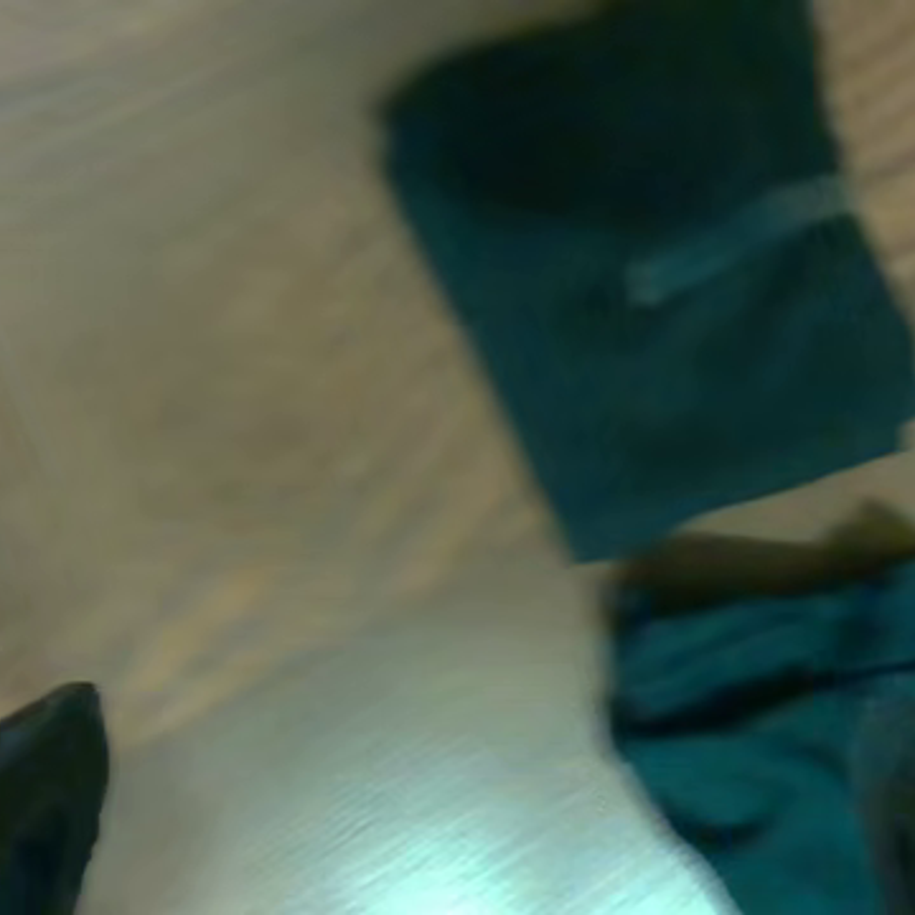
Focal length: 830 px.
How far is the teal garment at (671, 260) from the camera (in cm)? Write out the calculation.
Physical size ≈ 12.9 cm
Edges: (466, 330), (849, 201)
Size in the image = √((849 - 466)² + (330 - 201)²) = 404 px
Depth = focal length × physical size / size in the image = 830 × 12.9 / 404 = 26.5 cm
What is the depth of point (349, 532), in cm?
30.2
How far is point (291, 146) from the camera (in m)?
0.311
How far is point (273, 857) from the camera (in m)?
0.298
